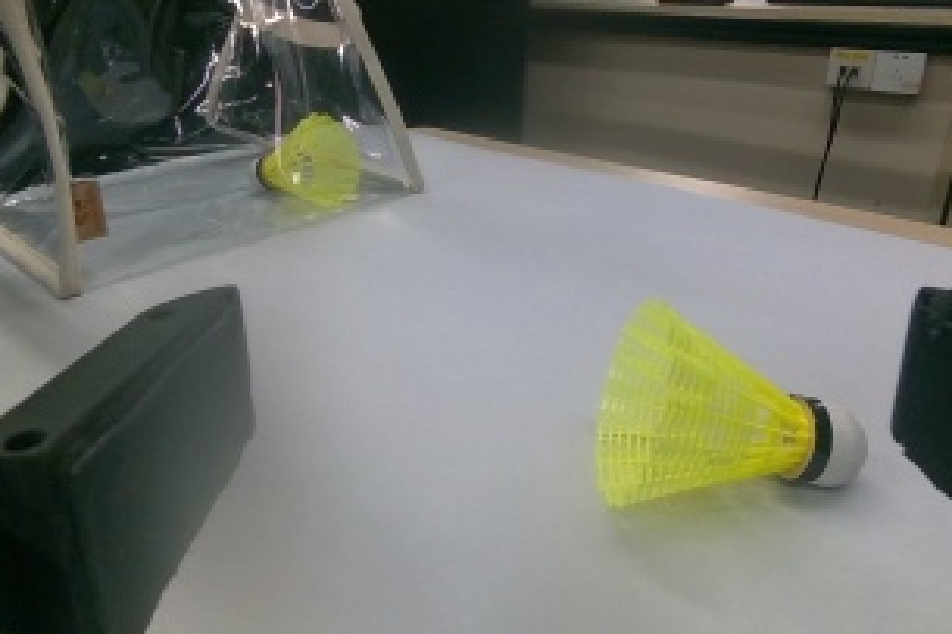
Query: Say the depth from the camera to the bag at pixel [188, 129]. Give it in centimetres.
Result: 42.1 cm
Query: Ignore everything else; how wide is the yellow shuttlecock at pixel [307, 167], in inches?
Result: 2.4 in
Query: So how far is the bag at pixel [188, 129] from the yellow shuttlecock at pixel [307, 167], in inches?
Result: 3.1 in
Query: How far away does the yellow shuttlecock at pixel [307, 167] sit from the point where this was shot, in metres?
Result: 0.472 m
